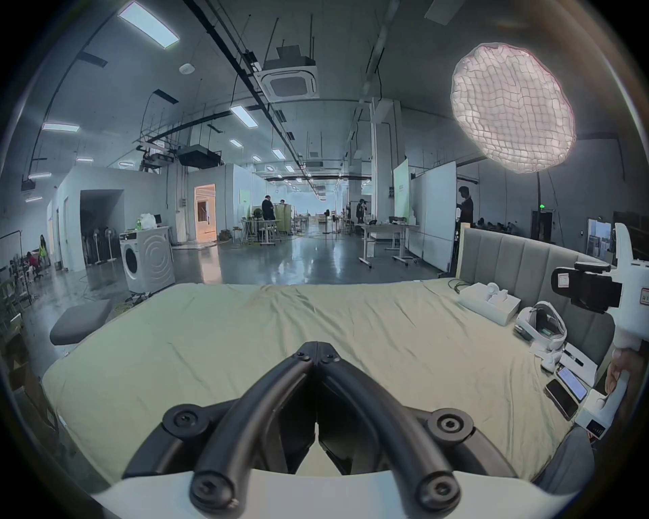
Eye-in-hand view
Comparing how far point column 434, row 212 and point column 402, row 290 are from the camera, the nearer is point column 402, row 290.
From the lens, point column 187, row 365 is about 0.4 m away.
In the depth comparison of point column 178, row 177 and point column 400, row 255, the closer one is point column 400, row 255.
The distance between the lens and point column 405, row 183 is 3.8 m.
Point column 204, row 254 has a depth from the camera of 4.5 m.
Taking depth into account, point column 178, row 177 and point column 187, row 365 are 8.0 m apart.
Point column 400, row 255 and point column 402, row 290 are 3.0 m apart.
